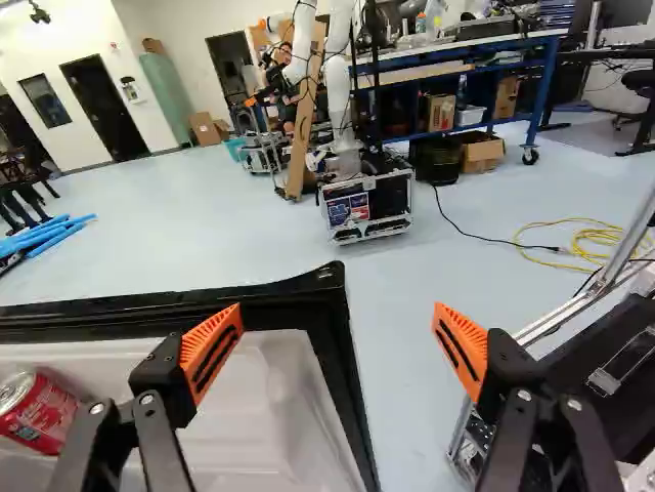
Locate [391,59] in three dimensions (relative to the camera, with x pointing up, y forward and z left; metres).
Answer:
(1.447, 1.779, -0.397)

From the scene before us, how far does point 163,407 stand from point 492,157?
2728 mm

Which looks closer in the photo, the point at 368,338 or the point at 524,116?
the point at 368,338

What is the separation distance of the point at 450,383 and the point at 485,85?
2.443 meters

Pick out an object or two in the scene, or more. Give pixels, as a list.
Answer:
- red can (43, 412)

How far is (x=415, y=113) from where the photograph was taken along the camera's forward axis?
2056 millimetres

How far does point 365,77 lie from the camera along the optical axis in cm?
172.0

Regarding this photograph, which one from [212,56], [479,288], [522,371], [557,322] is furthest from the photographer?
[212,56]

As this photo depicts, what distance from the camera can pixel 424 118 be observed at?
2112mm

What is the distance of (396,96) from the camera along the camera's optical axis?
206.9 cm

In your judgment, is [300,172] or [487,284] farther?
[300,172]

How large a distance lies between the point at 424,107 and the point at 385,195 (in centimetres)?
118.9

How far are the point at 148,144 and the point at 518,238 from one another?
7193 mm

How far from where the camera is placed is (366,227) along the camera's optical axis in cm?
153.9

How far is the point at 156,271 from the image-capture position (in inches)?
66.66

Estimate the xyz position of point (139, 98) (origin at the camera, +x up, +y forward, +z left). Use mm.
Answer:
(3303, 4999, 4147)

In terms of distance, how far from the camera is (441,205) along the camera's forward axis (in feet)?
6.206

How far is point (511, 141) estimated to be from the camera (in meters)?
2.828
